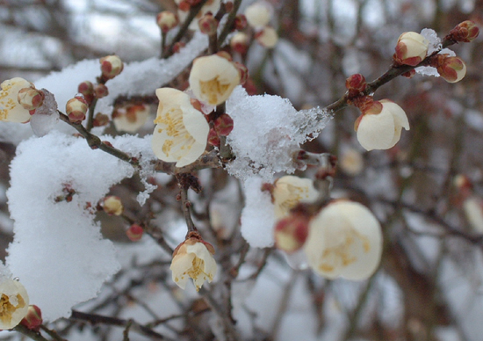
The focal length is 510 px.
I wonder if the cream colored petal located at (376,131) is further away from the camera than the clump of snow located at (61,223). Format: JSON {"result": false}
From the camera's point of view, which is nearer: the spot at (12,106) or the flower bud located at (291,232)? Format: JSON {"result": "flower bud located at (291,232)"}
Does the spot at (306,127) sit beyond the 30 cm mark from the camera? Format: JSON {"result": false}
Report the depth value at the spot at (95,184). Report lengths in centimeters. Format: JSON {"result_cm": 16.5}
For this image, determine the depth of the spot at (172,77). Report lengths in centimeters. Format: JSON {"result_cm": 19.5}
